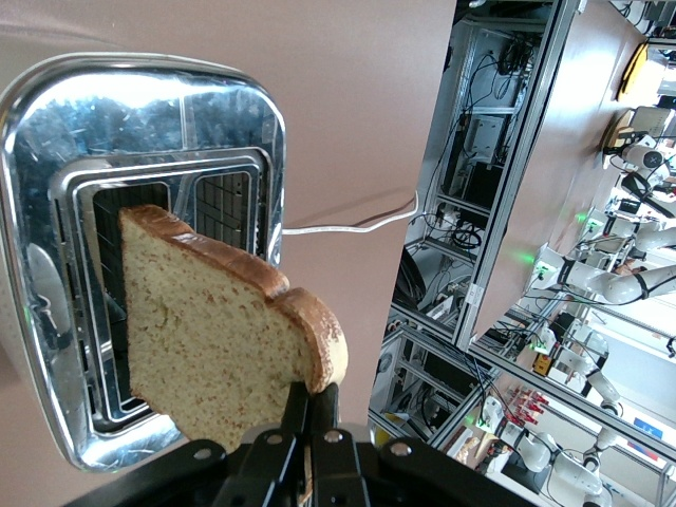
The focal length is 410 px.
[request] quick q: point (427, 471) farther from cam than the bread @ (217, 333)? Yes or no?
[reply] No
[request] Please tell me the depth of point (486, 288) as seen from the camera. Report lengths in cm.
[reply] 140.2 cm
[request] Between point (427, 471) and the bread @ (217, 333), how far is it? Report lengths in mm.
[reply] 106 mm
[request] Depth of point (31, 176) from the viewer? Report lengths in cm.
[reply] 16.2 cm
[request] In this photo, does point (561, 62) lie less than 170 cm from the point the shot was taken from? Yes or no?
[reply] Yes
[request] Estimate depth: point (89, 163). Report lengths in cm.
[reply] 17.5 cm
